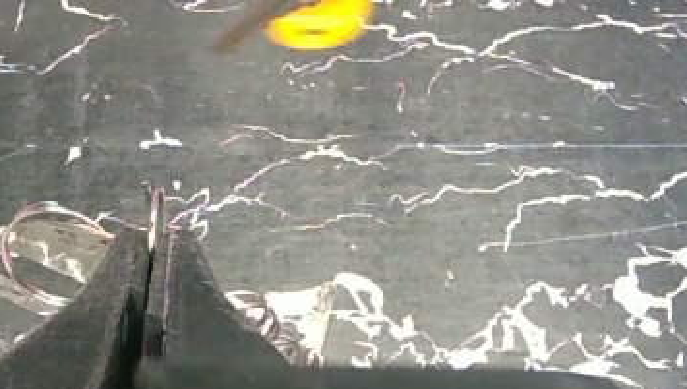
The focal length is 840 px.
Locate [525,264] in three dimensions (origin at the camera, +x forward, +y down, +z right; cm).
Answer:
(34.8, 2.7, 6.9)

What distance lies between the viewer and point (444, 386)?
35 millimetres

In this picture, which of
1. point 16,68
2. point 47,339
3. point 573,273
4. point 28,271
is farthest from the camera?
point 573,273

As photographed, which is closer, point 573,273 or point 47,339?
point 47,339

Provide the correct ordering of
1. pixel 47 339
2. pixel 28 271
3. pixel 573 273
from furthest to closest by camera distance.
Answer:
1. pixel 573 273
2. pixel 28 271
3. pixel 47 339

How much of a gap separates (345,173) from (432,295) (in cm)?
5.8

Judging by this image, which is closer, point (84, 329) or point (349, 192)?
point (84, 329)

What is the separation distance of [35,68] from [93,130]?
3.7 centimetres

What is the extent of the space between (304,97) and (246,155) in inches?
1.42

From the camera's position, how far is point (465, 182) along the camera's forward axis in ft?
1.163

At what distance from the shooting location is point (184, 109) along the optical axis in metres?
0.338

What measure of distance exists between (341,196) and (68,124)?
0.372 ft

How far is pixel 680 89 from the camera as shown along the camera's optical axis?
390 mm

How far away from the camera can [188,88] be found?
34.2 centimetres

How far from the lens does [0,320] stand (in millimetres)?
297

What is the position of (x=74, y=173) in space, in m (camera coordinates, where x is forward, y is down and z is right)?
(0.320, -0.008, -0.106)

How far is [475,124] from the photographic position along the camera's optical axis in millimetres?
364

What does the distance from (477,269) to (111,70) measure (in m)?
0.167

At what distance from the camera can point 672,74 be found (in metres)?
0.391

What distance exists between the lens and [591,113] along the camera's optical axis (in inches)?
14.83

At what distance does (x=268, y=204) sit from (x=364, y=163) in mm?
44

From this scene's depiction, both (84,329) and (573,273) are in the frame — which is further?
(573,273)

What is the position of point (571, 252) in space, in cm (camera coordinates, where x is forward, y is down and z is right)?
(35.4, 2.2, 8.8)
